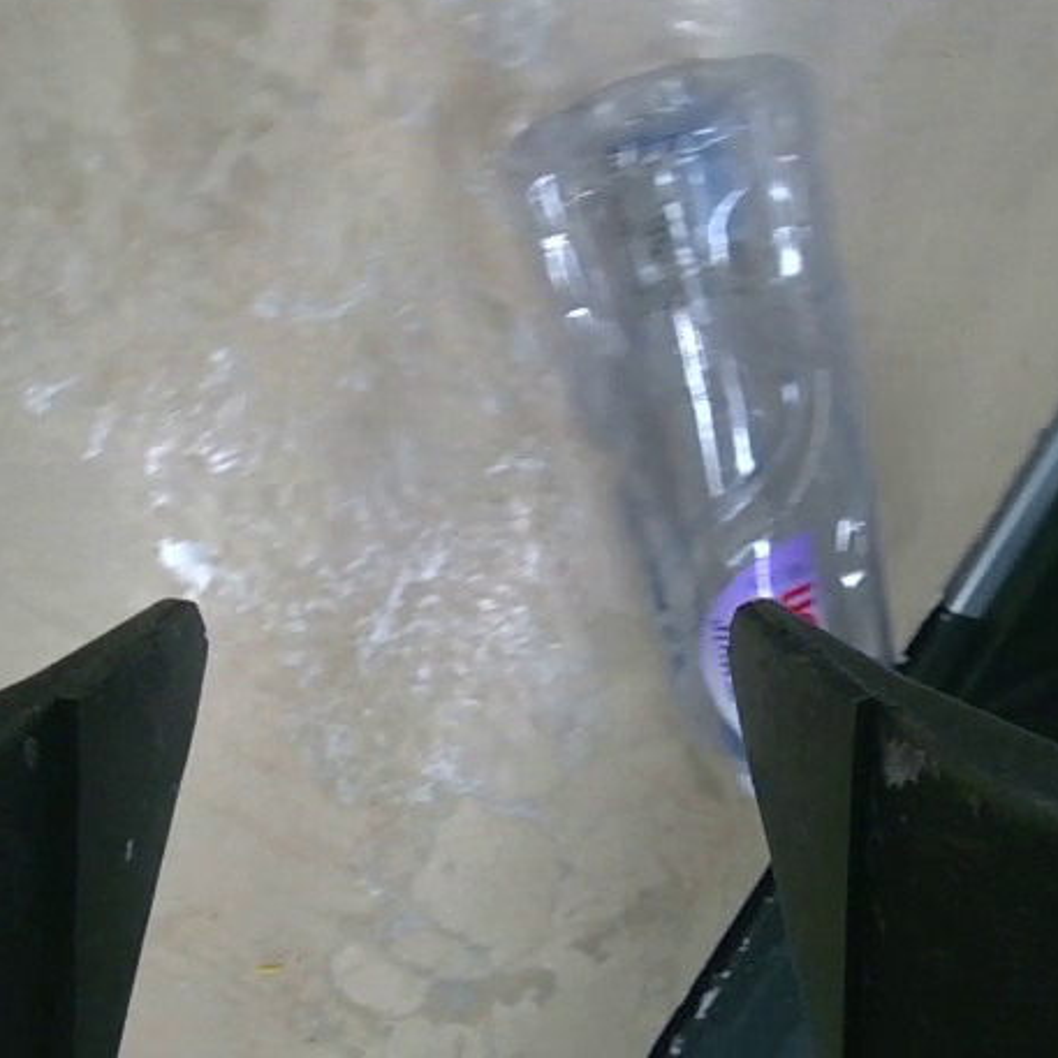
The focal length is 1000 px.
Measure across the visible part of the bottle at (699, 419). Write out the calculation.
Actual span ≈ 6.6 cm
Endpoints: (599, 443), (856, 382)
Apparent span = √((856 - 599)² + (443 - 382)²) = 264 px
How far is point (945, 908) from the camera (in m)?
0.083
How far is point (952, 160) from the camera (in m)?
0.224
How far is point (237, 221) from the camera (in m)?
0.207
